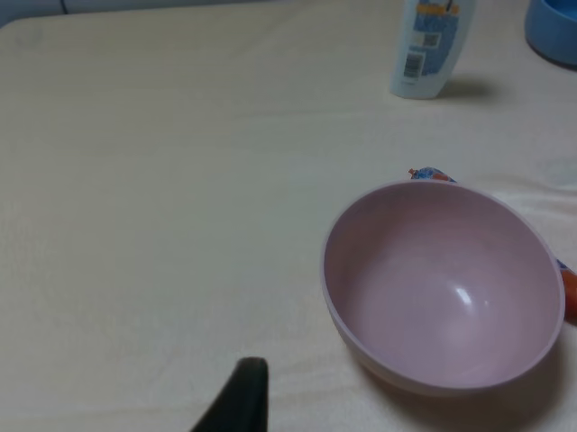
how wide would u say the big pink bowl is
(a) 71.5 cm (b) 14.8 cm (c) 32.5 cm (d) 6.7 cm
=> b
